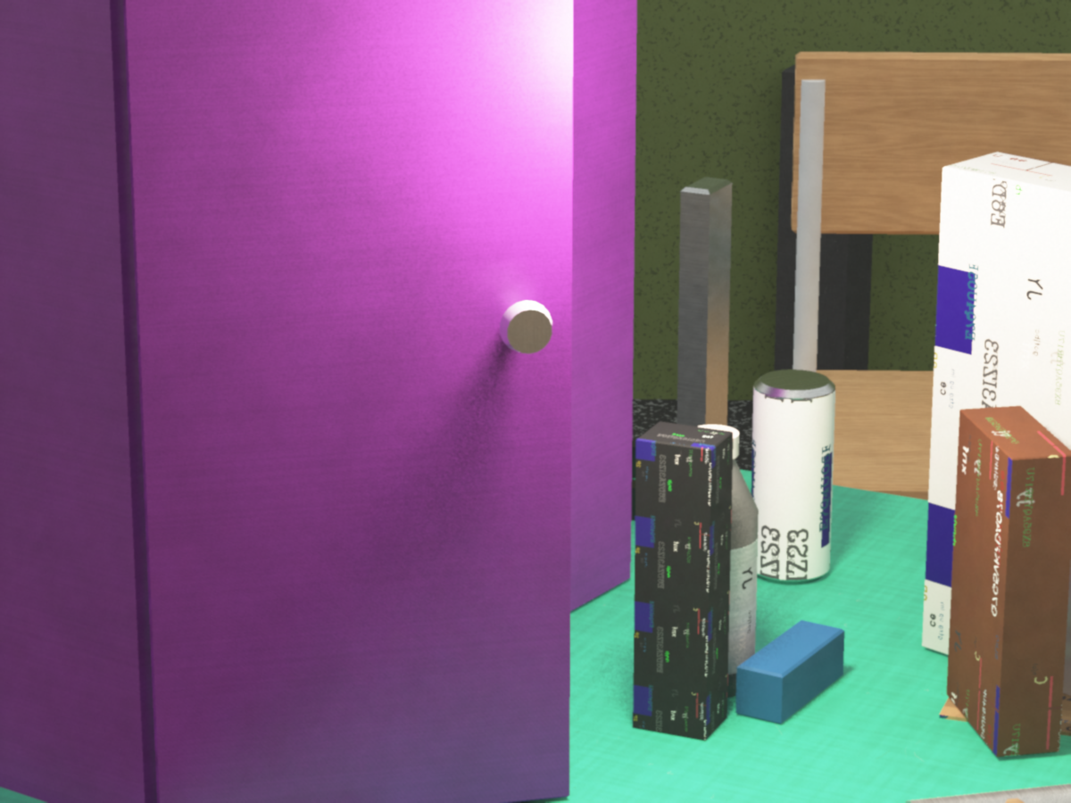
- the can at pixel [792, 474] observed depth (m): 1.94
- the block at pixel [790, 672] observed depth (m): 1.75
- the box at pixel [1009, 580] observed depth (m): 1.67
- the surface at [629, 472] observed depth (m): 1.95
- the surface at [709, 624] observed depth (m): 1.71
